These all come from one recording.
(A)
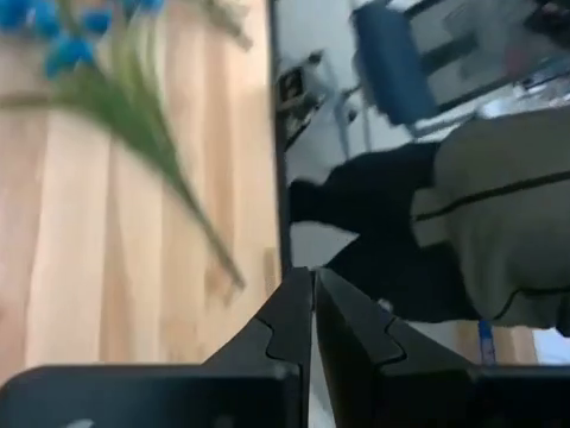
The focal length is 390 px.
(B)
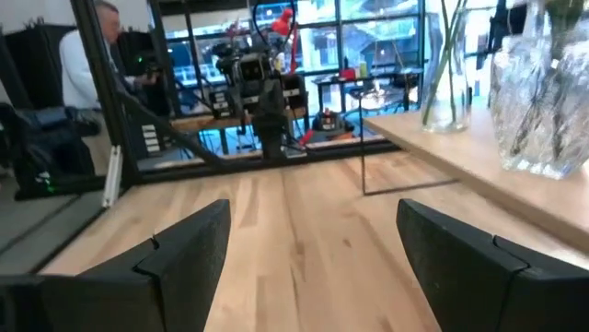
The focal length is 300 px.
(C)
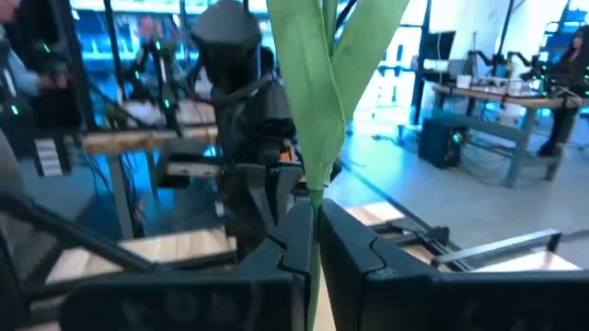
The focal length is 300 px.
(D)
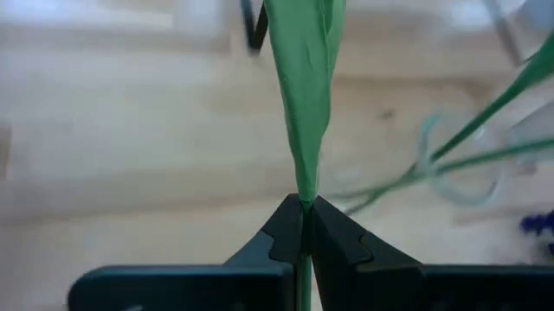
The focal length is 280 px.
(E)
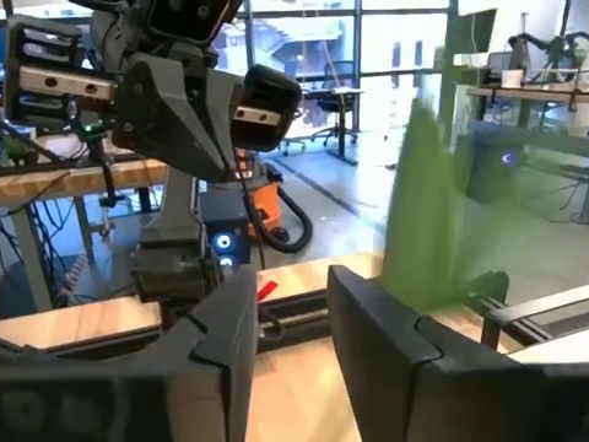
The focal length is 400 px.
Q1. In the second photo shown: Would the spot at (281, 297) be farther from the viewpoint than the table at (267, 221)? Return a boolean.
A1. false

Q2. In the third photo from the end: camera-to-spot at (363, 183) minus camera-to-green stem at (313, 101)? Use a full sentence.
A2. The distance from the camera to the spot at (363, 183) exceeds that to the green stem at (313, 101) by 2.742 meters.

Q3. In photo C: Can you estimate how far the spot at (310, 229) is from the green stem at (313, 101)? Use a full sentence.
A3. The estimated distance from the spot at (310, 229) to the green stem at (313, 101) is 0.042 meters.

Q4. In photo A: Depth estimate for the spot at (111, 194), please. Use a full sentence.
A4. From the lens, the spot at (111, 194) is about 0.290 meters away.

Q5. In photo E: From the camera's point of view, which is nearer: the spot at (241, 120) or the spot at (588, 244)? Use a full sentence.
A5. Comparing how far the spot at (241, 120) and the spot at (588, 244) are from the camera, the nearer is the spot at (241, 120).

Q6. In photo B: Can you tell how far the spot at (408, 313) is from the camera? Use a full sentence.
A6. The photo places the spot at (408, 313) at a depth of 0.296 meters.

